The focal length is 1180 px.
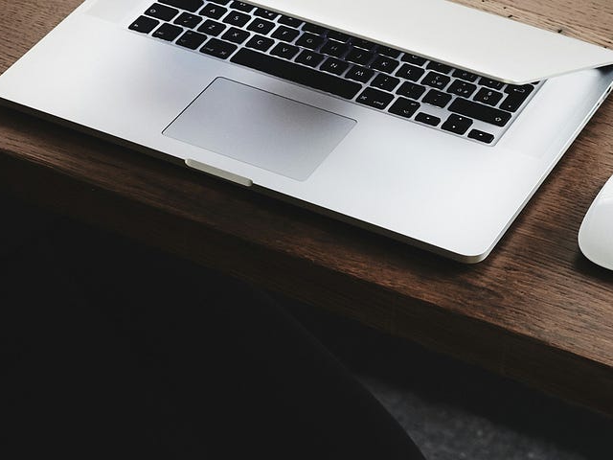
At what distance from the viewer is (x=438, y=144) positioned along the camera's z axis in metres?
0.82

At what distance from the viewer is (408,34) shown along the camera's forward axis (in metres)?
0.82

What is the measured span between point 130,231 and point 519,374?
0.28 m

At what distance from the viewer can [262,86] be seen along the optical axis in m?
0.87

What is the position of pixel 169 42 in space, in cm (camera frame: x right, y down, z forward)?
(-11, -15, 91)

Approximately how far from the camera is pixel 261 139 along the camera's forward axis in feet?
2.69

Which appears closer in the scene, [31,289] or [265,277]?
[265,277]

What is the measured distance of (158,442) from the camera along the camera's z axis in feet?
2.98

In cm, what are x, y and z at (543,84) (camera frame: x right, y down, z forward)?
(17, -10, 86)

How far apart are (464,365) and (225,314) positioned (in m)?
0.68

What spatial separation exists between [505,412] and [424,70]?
79cm

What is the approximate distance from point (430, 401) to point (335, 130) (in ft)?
2.67

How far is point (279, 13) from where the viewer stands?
2.99ft

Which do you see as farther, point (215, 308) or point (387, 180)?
point (215, 308)

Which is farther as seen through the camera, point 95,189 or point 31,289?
point 31,289

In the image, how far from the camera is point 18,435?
0.92m

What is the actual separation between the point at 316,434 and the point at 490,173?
0.25 metres

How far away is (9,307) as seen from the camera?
1.02 meters

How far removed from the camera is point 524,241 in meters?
0.77

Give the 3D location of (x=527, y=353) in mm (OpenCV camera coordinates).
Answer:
(133, 74, 723)

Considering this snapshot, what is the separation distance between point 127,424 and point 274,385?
0.39 ft
